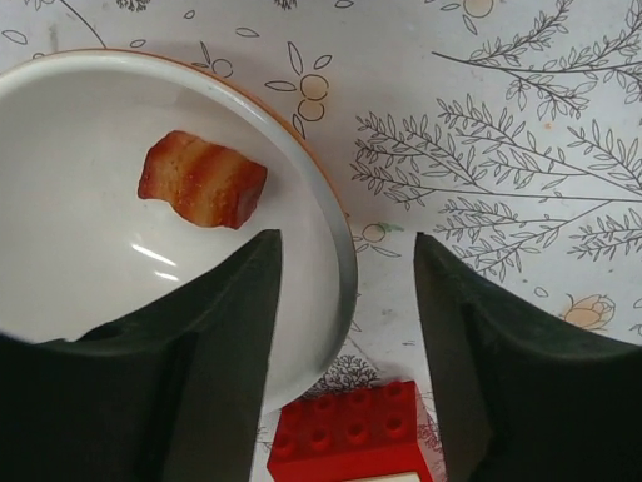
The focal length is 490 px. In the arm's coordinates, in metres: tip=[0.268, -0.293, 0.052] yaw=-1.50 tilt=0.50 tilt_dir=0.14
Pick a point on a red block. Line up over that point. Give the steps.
Red block: pixel (357, 435)
Where the gripper would land: (347, 245)
Error right in the image ≈ 0.002 m
Error up in the image ≈ -0.093 m
Image right, in the arm's axes = (cos(yaw), sin(yaw)) = (cos(-1.50), sin(-1.50)) = (0.071, -0.997)
Image up, in the arm's axes = (-sin(yaw), cos(yaw)) = (0.997, 0.071)
Move = error right × image right + error up × image up = 0.002 × (0.071, -0.997) + (-0.093) × (0.997, 0.071) = (-0.093, -0.009) m
Goal = tip + move = (0.268, -0.293) + (-0.093, -0.009) = (0.175, -0.302) m
Length of the move = √((-0.093)² + (-0.009)²) = 0.093 m
Lined up before the move (within 0.02 m)? 0.093 ≥ 0.02, so no
